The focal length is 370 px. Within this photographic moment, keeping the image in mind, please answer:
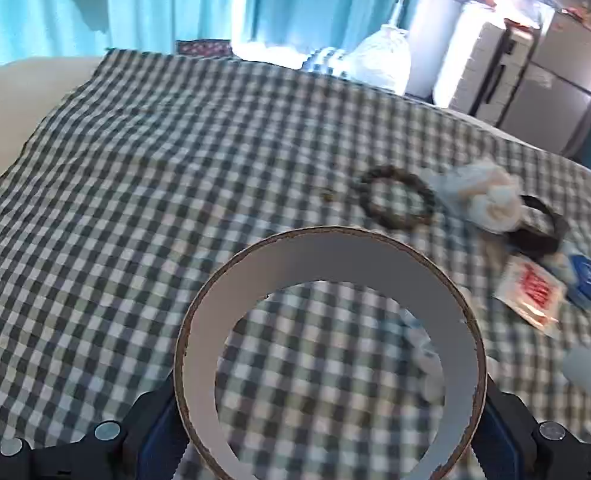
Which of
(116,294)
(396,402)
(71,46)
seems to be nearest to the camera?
(396,402)

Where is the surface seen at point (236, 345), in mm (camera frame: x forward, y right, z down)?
(229, -39, 67)

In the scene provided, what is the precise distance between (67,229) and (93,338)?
10.7cm

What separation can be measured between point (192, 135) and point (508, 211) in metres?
0.298

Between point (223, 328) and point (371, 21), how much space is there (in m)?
2.063

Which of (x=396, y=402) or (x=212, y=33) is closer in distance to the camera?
(x=396, y=402)

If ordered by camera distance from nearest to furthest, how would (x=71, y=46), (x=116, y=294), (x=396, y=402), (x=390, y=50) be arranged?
(x=396, y=402) < (x=116, y=294) < (x=71, y=46) < (x=390, y=50)

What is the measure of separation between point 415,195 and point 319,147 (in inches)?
4.07

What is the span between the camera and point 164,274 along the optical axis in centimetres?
25.6

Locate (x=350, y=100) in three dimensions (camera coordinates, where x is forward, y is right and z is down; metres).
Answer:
(0.382, 0.058, -0.154)

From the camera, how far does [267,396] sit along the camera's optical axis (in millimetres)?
207

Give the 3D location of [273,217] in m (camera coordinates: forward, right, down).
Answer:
(0.300, -0.018, -0.018)

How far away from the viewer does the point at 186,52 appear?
1.412 metres

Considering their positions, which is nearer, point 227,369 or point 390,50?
point 227,369

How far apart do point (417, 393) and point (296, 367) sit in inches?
3.23

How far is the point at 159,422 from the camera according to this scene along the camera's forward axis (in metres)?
0.076

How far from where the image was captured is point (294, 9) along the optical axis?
1.757 m

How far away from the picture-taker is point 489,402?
0.079 m

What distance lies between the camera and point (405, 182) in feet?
1.123

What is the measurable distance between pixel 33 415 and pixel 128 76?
38.6cm

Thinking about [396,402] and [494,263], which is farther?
[494,263]

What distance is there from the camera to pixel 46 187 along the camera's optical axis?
294 mm

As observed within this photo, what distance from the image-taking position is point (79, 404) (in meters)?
0.188
